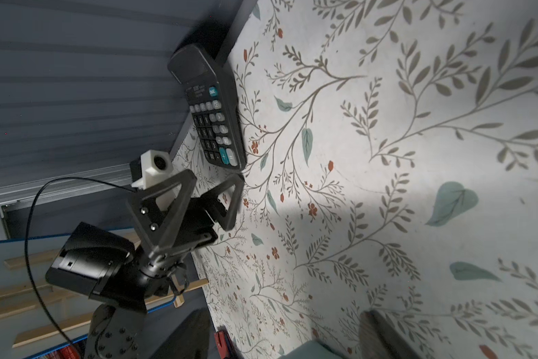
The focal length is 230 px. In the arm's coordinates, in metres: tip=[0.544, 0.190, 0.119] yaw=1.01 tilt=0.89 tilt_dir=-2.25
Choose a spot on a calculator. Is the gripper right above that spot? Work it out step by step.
Calculator: at (208, 85)
Where the gripper would land: (409, 231)
Offset right in the image ≈ -0.242 m
Offset up in the image ≈ 0.089 m
Image right, in the arm's axes = (cos(yaw), sin(yaw)) = (cos(1.01), sin(1.01)) = (0.532, 0.847)
Image up, in the arm's axes = (-sin(yaw), cos(yaw)) = (-0.847, 0.532)
Move = offset right × image right + offset up × image up = -0.242 × (0.532, 0.847) + 0.089 × (-0.847, 0.532) = (-0.204, -0.158) m
Goal = tip + move = (0.544, 0.190) + (-0.204, -0.158) = (0.340, 0.032) m
Length of the move = √((-0.204)² + (-0.158)²) = 0.258 m
Lined up (within 0.02 m)? 0.258 ≥ 0.02, so no
